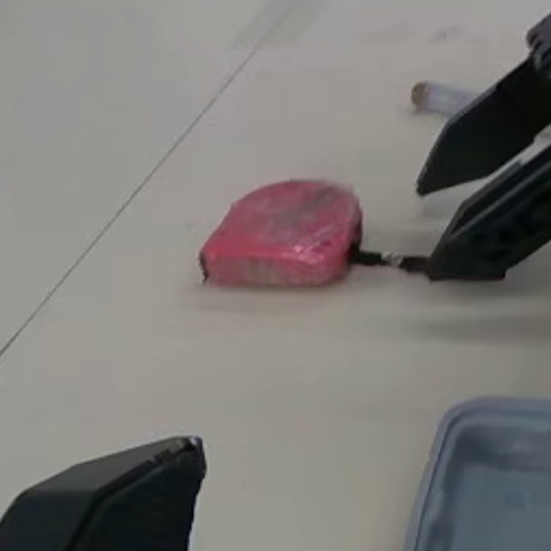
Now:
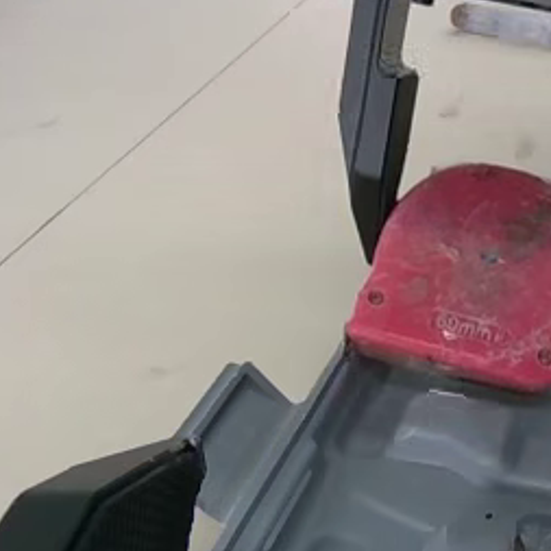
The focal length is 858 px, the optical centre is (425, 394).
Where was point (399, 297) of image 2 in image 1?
moved
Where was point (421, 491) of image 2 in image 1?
out of view
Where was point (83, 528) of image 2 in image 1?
on the gripper
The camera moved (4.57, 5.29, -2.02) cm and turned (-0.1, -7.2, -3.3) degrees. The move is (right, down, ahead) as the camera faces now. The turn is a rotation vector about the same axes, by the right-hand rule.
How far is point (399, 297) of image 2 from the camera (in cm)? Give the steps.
Same point in image 1: it moved, so can't triangulate
Depth: about 22.7 cm
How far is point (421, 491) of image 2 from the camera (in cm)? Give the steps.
Same point in image 1: out of view, so can't triangulate
Depth: about 21.8 cm
